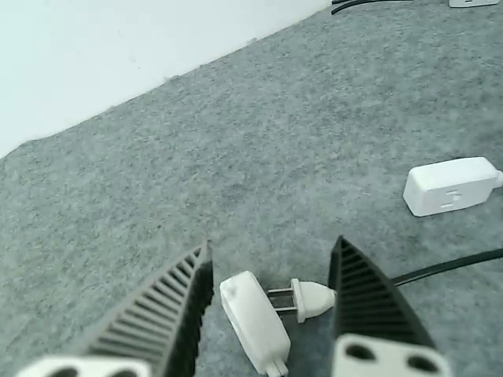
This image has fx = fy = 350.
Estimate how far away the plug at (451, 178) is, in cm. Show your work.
Physical span ≈ 3.2 cm
Endpoints: (448, 161), (457, 209)
Apparent span = √((457 − 448)² + (209 − 161)²) = 49 px
Depth = focal length × physical span ÷ apparent span = 350 × 3.2 ÷ 49 = 22.9 cm
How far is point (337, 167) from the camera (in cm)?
28.0
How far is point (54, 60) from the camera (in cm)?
38.0
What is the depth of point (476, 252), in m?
0.210
